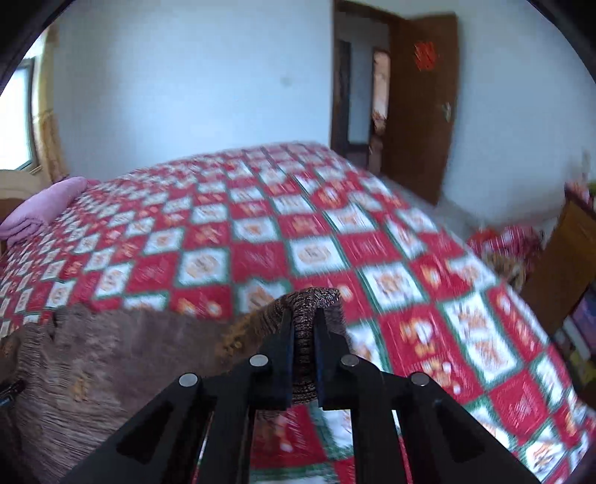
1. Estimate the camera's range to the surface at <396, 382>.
65mm.
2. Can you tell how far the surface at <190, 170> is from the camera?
786mm.
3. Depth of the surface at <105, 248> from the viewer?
395mm.
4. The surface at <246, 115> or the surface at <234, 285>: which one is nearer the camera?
The surface at <234, 285>.
